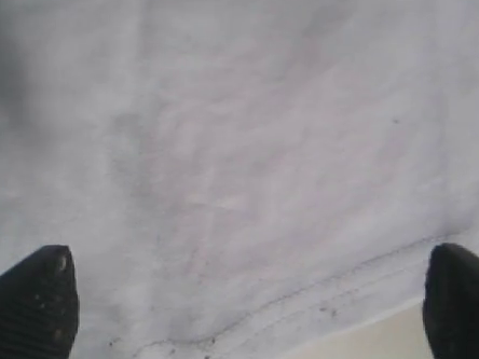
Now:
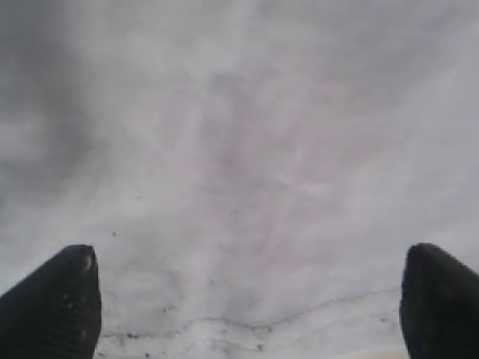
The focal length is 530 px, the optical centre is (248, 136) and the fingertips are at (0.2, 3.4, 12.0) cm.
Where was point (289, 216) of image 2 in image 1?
[212, 232]
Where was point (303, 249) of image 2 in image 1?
[232, 260]
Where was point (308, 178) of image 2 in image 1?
[221, 194]
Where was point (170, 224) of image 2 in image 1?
[102, 263]
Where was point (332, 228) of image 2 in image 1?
[255, 235]
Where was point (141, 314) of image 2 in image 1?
[90, 351]
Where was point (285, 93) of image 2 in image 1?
[183, 121]
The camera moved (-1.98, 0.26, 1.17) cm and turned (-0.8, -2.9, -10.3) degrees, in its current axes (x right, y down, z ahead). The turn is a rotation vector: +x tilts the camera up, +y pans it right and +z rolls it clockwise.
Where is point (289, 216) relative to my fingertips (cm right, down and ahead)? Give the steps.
In image 1: (212, 232)
Lens distortion: small
Corrected for the turn = (212, 232) rotated by (0.8, 2.9, 10.3) degrees = (223, 219)
Shift in x = 223 - 289 = -66 px
Pixels from centre = 223 - 248 = -25 px
Depth = (focal length * move right - pixels from centre * move ahead) / shift = (530 * (-1.98) - (-25) * 1.17) / (-66) = (-1049.4 - (-29.25)) / (-66) = -1020.15 / (-66) = 15.5 cm
Right of the camera = (x - centre x) * depth / focal length = (289 - 248) * 15.5 / 530 = 1.2 cm
Down from the camera = (y - centre y) * depth / focal length = (216 - 136) * 15.5 / 530 = 2.3 cm
From the fingertips = (right, down, depth) - fingertips = (1.2, 2.3, 15.5) - (0.2, 3.4, 12.0) = (1.0, -1.1, 3.5) cm
Would closing now pinch that exact spot? no
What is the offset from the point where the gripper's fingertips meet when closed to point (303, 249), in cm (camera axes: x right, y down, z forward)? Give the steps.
In image 1: (232, 260)
Lens distortion: small
Corrected for the turn = (232, 260) rotated by (0.8, 2.9, 10.3) degrees = (238, 250)
Shift in x = 238 - 303 = -65 px
Pixels from centre = 238 - 248 = -10 px
Depth = (focal length * move right - pixels from centre * move ahead) / shift = (530 * (-1.98) - (-10) * 1.17) / (-65) = (-1049.4 - (-11.7)) / (-65) = -1037.7 / (-65) = 16.0 cm
Right of the camera = (x - centre x) * depth / focal length = (303 - 248) * 16.0 / 530 = 1.7 cm
Down from the camera = (y - centre y) * depth / focal length = (249 - 136) * 16.0 / 530 = 3.4 cm
From the fingertips = (right, down, depth) - fingertips = (1.7, 3.4, 16.0) - (0.2, 3.4, 12.0) = (1.5, 0.0, 4.0) cm
Would closing now pinch that exact spot? no
